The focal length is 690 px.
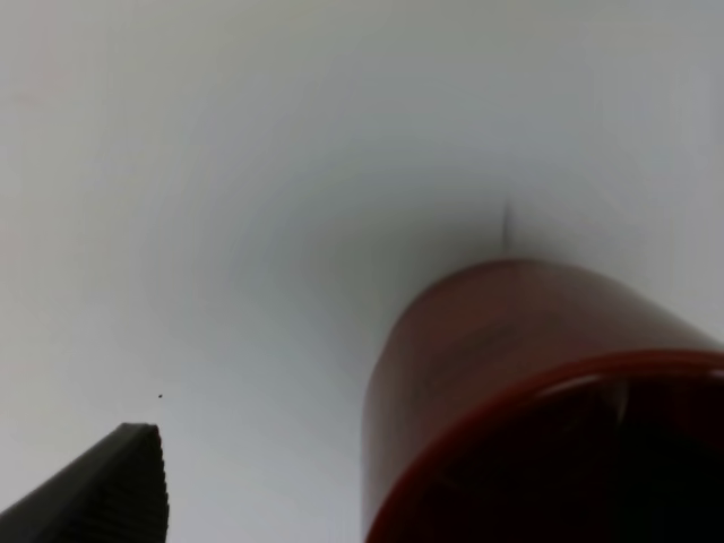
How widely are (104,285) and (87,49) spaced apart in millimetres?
57

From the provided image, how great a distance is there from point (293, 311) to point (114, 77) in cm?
7.1

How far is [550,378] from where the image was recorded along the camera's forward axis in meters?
0.087

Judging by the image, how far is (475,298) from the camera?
0.144 m

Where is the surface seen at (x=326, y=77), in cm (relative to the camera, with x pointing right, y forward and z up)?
(-0.8, 16.5, 4.6)

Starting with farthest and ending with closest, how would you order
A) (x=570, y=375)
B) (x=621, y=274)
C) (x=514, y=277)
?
(x=621, y=274), (x=514, y=277), (x=570, y=375)

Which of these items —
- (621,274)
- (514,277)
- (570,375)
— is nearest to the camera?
(570,375)

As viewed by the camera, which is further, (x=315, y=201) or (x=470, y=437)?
(x=315, y=201)

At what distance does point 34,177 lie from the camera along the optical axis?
169 mm

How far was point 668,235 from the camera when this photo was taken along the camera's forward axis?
0.175 meters

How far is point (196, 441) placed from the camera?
0.606 ft

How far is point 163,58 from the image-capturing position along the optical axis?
0.537ft

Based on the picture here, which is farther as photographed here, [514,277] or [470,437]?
[514,277]

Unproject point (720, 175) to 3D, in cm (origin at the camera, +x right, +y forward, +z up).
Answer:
(8.9, 17.2, 2.3)

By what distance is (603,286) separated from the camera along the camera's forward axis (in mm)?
167

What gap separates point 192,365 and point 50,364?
3.6 centimetres

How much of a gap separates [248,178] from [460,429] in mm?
101

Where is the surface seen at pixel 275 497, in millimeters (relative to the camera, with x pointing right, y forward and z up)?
(-23, 189, -62)

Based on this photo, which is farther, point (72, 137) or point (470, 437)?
point (72, 137)

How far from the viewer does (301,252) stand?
17.4 cm

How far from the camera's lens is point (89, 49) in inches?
6.41

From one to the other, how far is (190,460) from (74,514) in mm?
107

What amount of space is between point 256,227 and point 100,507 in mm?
93
